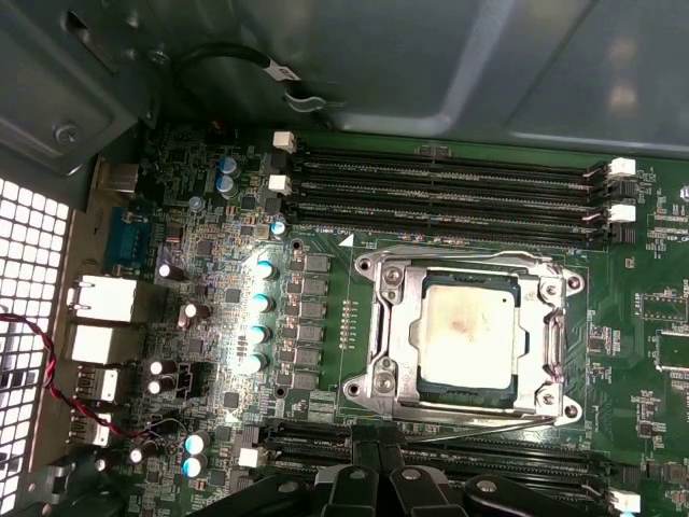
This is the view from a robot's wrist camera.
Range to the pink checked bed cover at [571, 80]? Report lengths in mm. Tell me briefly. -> I don't see any pink checked bed cover in this image.
